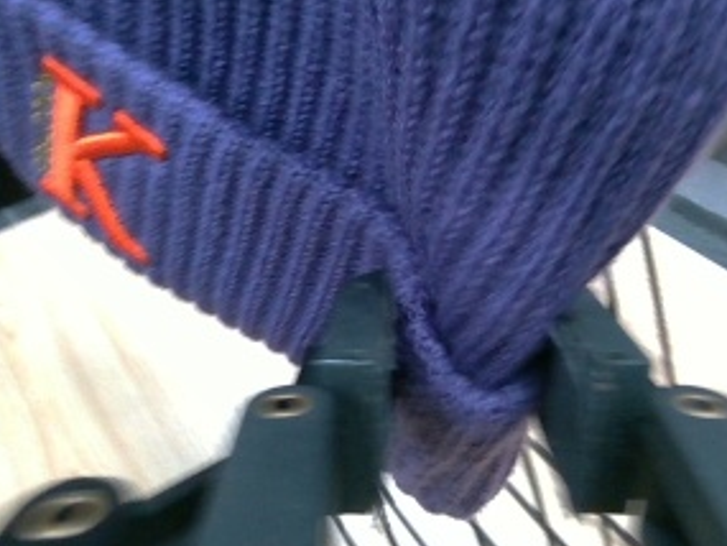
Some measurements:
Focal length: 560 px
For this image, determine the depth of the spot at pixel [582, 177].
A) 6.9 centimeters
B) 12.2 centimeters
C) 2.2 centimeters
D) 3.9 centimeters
A)
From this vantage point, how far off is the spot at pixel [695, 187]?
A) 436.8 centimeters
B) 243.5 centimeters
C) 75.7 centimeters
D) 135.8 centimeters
D)
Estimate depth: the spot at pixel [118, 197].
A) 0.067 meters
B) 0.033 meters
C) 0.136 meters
C)
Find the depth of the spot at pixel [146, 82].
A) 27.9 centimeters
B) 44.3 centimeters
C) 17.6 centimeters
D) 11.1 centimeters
D)
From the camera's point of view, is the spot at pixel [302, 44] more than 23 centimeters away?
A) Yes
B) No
B)
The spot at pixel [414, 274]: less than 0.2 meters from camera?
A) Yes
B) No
A)
